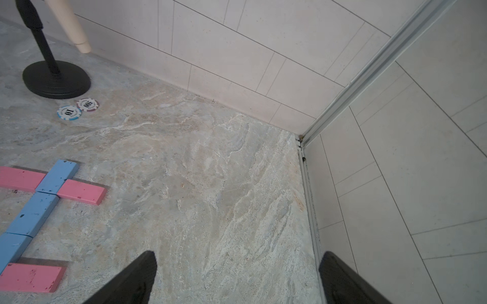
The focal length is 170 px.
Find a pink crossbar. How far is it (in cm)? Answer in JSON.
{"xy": [78, 191], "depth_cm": 29.9}
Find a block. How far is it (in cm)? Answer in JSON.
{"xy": [63, 171], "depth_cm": 30.8}
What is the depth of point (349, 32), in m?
0.424
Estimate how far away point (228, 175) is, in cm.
44.2
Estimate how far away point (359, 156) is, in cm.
42.7
